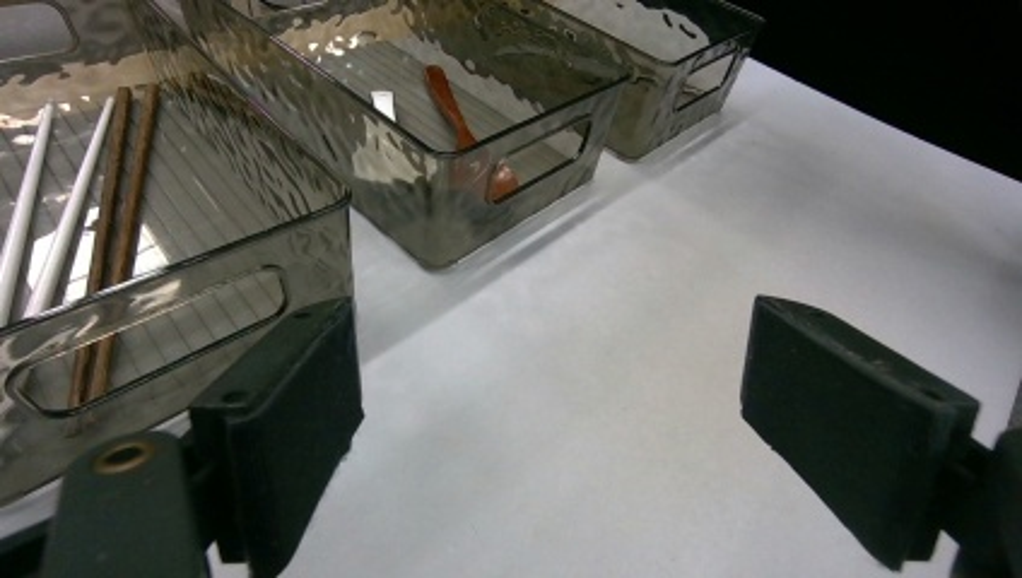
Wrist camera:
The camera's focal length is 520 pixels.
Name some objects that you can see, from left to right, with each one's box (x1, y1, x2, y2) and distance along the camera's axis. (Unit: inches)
1. transparent gray plastic bin: [0, 0, 352, 503]; 10.9 in
2. white chopstick: [24, 96, 113, 318]; 9.1 in
3. brown wooden chopstick: [67, 87, 133, 409]; 13.0 in
4. brown wooden chopstick: [87, 84, 159, 400]; 10.2 in
5. transparent gray plastic bin: [183, 0, 624, 270]; 15.6 in
6. reddish-brown spoon: [424, 65, 518, 200]; 12.4 in
7. transparent gray plastic bin: [494, 0, 764, 161]; 13.2 in

